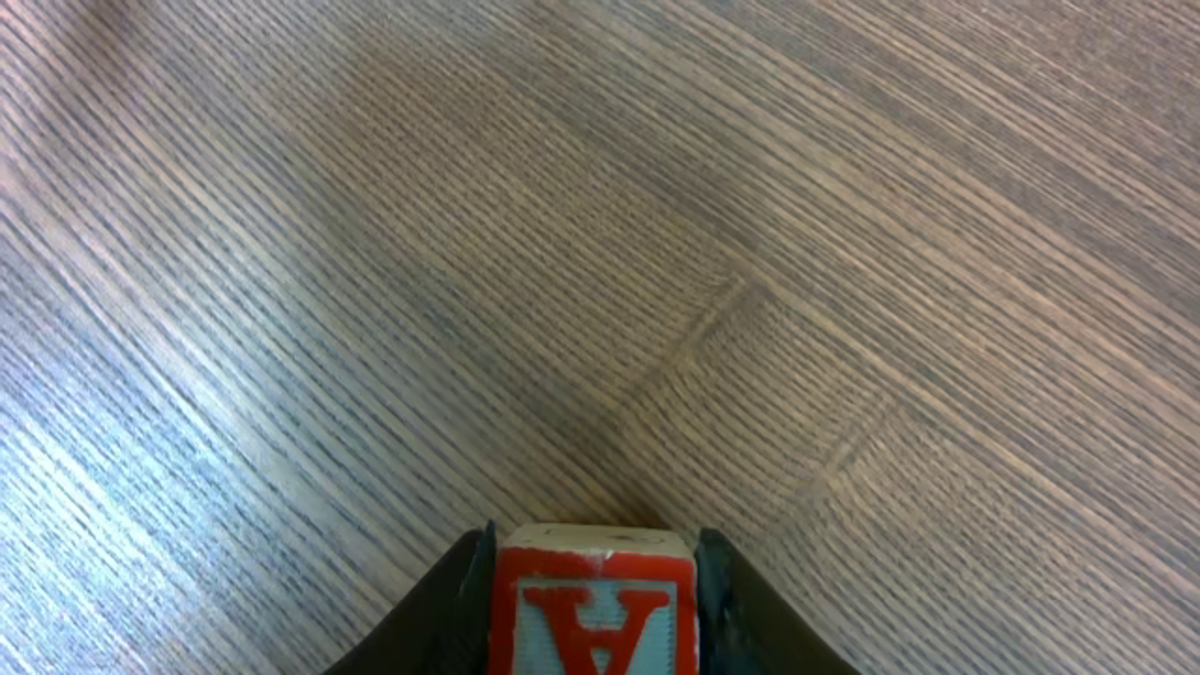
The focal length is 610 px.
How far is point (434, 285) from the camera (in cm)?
12.7
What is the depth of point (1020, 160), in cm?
12.8
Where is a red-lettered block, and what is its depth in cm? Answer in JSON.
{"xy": [593, 591], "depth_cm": 8.1}
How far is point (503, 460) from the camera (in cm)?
12.0
